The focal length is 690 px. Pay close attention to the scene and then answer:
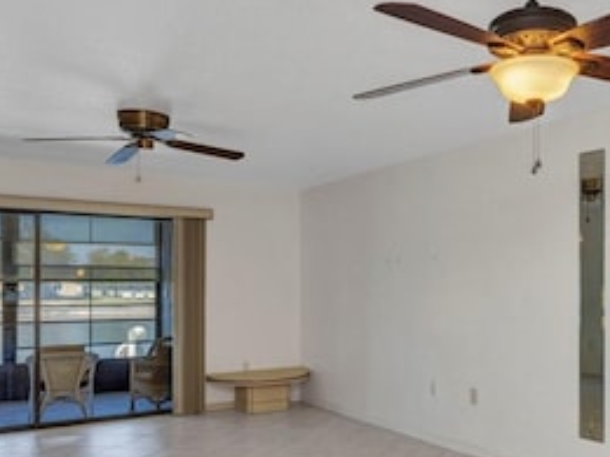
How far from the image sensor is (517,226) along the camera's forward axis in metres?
5.05

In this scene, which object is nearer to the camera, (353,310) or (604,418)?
(604,418)

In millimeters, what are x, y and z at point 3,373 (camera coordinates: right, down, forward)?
(-2937, 1539, 7827)

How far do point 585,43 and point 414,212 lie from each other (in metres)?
4.04

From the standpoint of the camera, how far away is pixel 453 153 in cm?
583

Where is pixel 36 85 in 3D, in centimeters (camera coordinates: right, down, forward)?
(-147, -79, 469)

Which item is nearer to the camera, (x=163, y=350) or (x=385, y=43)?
(x=385, y=43)

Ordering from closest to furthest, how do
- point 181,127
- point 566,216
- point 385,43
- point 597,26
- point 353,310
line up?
point 597,26 < point 385,43 < point 566,216 < point 181,127 < point 353,310

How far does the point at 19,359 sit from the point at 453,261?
4.57 metres

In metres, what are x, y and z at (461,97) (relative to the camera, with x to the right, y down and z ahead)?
(1.00, -0.82, 4.36)

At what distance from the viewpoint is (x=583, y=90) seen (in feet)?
13.1

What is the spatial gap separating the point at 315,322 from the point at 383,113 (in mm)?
3648

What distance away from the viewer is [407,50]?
358 cm

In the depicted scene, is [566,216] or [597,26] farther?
[566,216]

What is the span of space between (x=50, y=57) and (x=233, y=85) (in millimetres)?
921

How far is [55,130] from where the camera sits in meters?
5.94

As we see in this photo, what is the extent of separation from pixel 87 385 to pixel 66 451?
144cm

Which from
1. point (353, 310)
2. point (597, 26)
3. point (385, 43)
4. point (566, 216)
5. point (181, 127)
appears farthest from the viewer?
point (353, 310)

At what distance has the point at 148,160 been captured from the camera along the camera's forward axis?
23.6ft

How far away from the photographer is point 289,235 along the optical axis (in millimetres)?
8435

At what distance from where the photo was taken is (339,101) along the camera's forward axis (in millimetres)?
4674

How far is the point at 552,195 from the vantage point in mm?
4710

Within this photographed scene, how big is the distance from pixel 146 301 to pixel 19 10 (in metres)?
5.02
